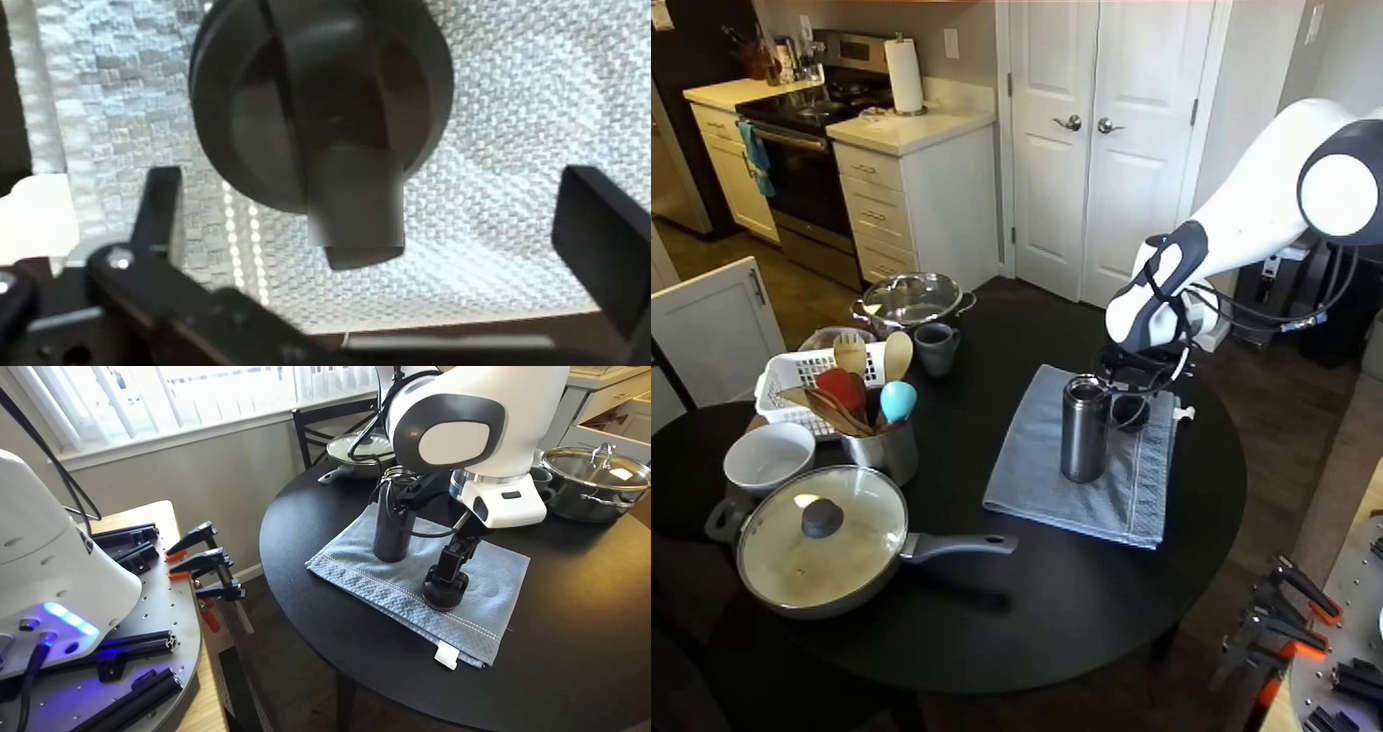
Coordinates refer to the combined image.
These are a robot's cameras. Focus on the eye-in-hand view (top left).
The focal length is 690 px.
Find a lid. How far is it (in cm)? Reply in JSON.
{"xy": [322, 82], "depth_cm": 17.0}
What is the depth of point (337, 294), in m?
0.27
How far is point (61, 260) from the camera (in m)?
0.26
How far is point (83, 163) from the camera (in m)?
0.24
